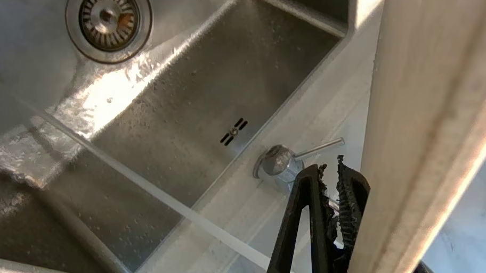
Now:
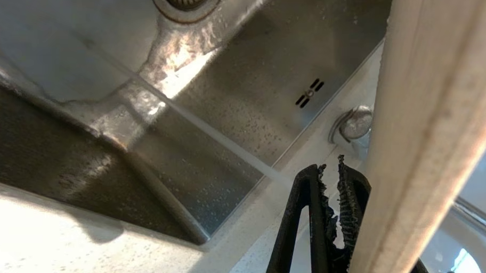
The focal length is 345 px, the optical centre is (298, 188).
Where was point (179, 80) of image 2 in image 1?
[102, 118]
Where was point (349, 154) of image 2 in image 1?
[274, 187]
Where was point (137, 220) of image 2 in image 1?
[48, 263]
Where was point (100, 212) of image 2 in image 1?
[3, 257]
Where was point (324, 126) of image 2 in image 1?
[247, 163]
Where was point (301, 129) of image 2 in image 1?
[225, 165]
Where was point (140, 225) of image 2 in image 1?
[50, 268]
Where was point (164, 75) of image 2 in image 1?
[84, 113]
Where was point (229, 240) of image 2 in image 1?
out of view
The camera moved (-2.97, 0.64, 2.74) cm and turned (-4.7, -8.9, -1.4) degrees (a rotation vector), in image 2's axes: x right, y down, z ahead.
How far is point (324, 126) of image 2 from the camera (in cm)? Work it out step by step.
Match in image 1: (247, 163)
Lens distortion: small
With the camera's turn undone = (247, 163) rotated by (4.7, 8.9, 1.4) degrees = (302, 134)
Parallax in x = 302 - 324 = -22 px
Pixels from centre = 302 - 298 = 4 px
Depth = (focal length * move right - pixels from centre * move ahead) / parallax = (345 * (-2.97) - 4 * 2.74) / (-22) = (-1024.65 - 10.96) / (-22) = -1035.61 / (-22) = 47.1 cm
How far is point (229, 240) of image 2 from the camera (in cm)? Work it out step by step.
Match in image 1: out of view, so can't triangulate
Depth by eye ≈ 46.4 cm
